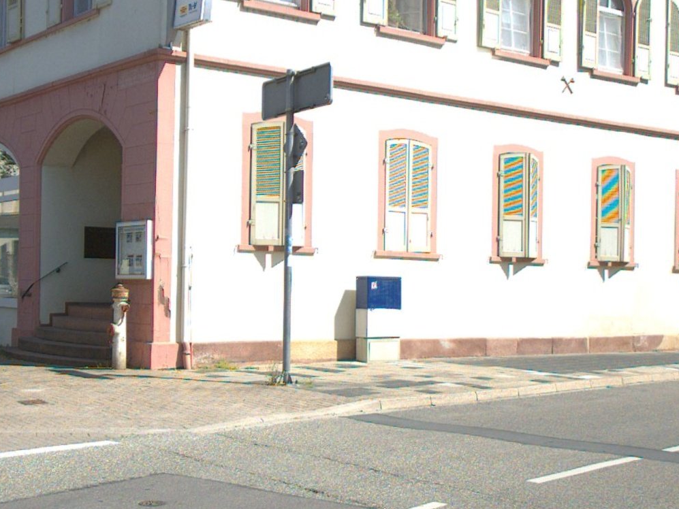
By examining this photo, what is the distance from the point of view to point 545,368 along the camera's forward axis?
61.7 feet

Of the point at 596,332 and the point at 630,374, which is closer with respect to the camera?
the point at 630,374

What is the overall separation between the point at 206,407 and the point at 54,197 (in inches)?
338

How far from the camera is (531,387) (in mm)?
15738

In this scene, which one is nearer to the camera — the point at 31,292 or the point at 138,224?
the point at 138,224

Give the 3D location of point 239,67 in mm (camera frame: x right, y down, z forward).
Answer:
(-1572, -2804, 17254)

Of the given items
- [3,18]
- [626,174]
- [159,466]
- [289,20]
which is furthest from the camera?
[626,174]

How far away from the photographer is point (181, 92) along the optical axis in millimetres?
16648

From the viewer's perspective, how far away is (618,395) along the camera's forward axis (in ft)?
52.4

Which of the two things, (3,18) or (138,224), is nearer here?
(138,224)

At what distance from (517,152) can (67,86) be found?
8.52m

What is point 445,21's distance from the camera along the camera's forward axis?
66.0 ft

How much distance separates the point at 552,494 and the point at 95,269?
13578 millimetres

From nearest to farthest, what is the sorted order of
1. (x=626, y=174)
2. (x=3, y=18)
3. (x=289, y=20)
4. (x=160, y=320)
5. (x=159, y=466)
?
(x=159, y=466) → (x=160, y=320) → (x=289, y=20) → (x=3, y=18) → (x=626, y=174)

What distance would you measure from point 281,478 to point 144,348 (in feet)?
26.9

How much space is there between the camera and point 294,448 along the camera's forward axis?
10.3m

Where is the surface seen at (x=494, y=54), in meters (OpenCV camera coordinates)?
(2.90, -3.57, 20.92)

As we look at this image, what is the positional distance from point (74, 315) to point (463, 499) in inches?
498

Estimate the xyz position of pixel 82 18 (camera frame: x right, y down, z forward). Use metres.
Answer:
(-4.46, -3.91, 18.85)

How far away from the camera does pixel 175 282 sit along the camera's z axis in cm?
1655

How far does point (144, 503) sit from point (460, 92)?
14101mm

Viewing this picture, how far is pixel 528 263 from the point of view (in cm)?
2147

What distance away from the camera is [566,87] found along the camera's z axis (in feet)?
73.0
